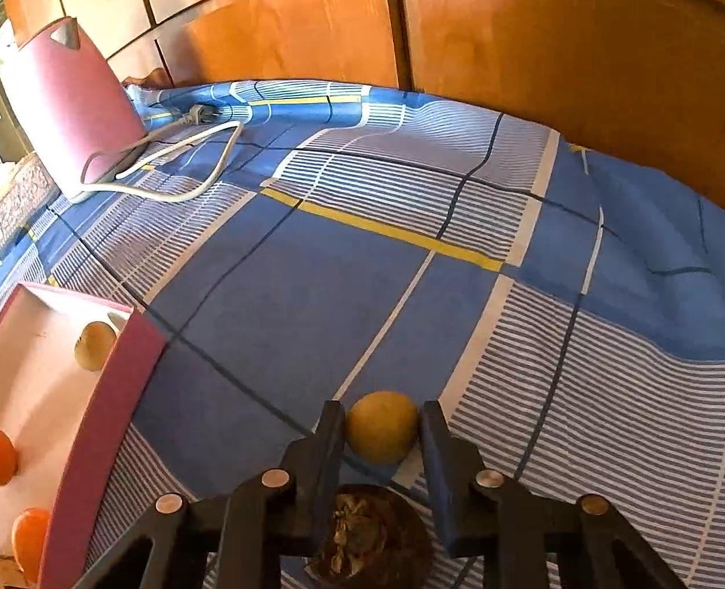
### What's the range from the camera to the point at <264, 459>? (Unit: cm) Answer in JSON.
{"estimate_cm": 12.6}

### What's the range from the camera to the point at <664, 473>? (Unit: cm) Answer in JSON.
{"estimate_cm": 8.8}

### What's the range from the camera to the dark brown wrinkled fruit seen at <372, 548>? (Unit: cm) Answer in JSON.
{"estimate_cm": 8.4}

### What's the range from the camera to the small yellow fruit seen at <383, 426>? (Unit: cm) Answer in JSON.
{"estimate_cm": 11.2}

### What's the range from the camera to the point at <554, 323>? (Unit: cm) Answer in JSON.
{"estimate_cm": 14.1}

